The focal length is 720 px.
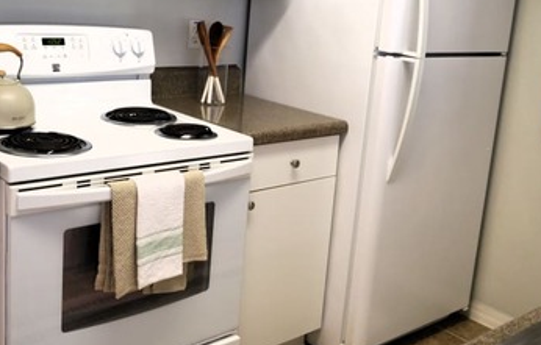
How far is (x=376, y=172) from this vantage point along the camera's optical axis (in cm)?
257

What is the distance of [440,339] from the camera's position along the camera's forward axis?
3.12m

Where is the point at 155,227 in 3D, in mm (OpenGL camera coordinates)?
(-307, -145, -1936)

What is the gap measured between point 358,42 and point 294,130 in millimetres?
397

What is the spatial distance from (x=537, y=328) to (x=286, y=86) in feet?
6.01

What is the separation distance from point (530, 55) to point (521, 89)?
146mm

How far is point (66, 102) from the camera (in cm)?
236

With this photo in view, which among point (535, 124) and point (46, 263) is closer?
point (46, 263)

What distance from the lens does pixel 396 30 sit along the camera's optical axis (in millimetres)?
2429

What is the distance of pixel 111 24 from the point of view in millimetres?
2591

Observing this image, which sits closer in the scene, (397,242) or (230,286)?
(230,286)

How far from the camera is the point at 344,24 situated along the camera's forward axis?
2.55 meters

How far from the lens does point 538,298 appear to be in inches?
120

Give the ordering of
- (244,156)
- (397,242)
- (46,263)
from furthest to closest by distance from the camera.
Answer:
(397,242) > (244,156) > (46,263)

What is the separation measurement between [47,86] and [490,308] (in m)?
2.12

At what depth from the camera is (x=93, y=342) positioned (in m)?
2.01

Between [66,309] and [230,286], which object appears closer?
[66,309]

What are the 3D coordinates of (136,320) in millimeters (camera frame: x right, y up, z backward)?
(-383, -424, -2095)

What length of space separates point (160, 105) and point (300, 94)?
542mm

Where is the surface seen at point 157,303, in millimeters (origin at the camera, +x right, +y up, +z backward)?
(-331, -381, -2129)

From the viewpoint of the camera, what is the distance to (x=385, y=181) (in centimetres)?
259

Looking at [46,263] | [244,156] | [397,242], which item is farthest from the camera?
[397,242]

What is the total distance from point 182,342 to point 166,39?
3.81ft
